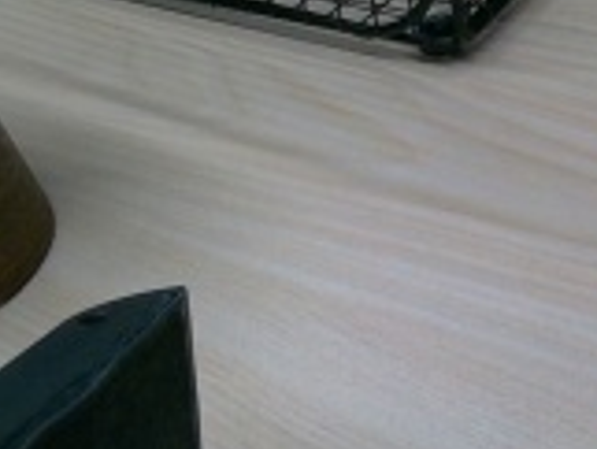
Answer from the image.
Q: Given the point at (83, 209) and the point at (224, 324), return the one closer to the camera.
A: The point at (224, 324).
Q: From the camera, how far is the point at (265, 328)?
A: 18.1 centimeters.
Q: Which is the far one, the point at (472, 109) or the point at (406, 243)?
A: The point at (472, 109).
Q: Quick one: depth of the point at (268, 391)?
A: 16.8 centimeters.
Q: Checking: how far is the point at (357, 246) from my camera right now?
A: 19.3 centimeters.
